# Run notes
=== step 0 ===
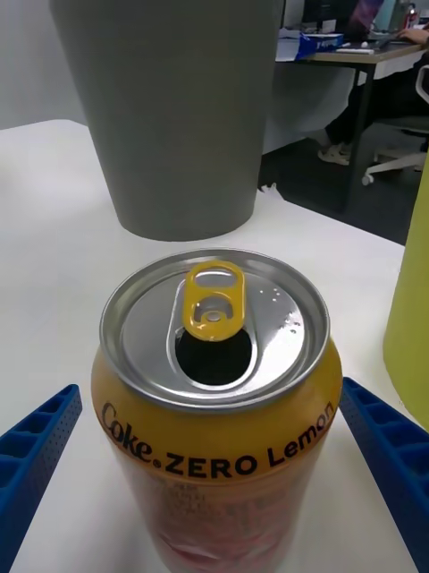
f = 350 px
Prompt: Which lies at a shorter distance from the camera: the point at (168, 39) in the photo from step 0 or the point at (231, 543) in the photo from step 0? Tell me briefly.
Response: The nearer one is the point at (231, 543) in the photo from step 0.

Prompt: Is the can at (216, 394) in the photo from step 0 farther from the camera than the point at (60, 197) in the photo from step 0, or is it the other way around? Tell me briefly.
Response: The point at (60, 197) in the photo from step 0 is more distant.

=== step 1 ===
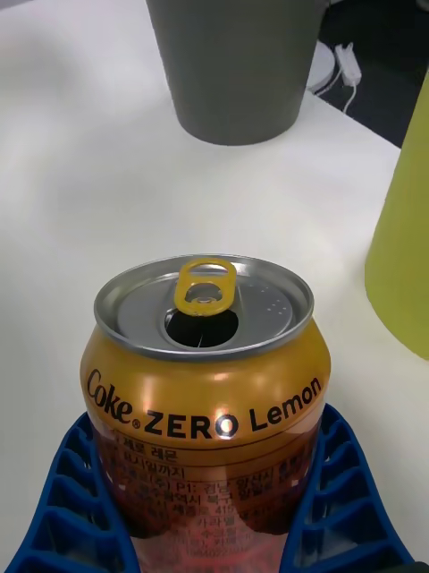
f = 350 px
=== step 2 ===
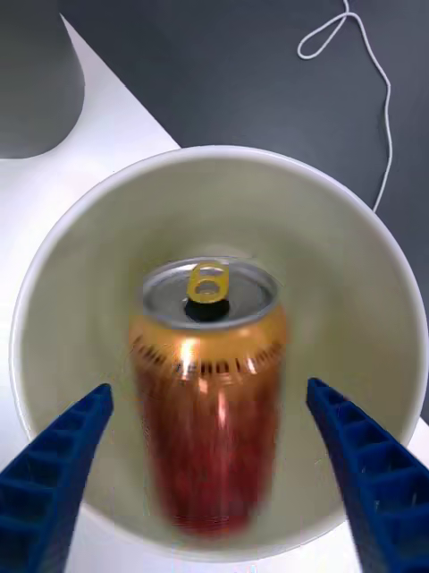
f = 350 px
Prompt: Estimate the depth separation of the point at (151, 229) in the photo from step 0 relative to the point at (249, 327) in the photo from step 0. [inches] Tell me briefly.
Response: About 10.8 inches.

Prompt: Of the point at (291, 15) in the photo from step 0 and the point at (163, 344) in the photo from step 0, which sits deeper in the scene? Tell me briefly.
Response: The point at (291, 15) in the photo from step 0 is more distant.

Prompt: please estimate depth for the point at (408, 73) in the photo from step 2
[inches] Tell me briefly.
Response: Somewhere near 43.4 inches.

